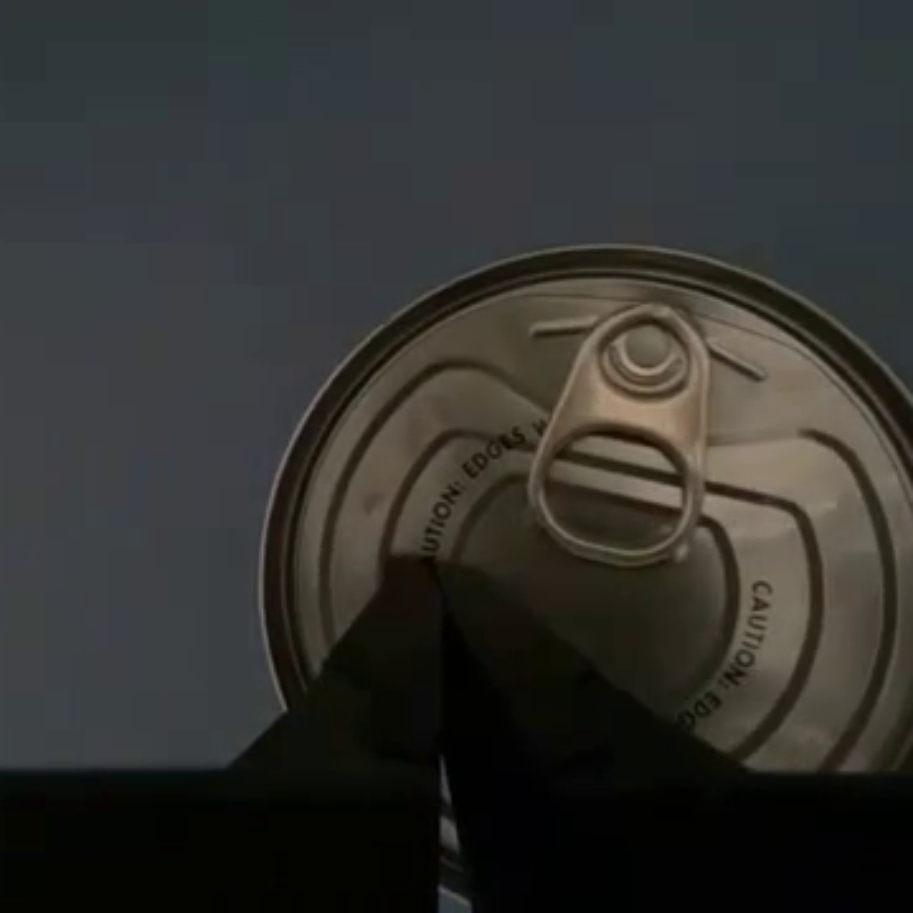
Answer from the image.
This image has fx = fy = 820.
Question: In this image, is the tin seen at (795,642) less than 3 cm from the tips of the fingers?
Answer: no

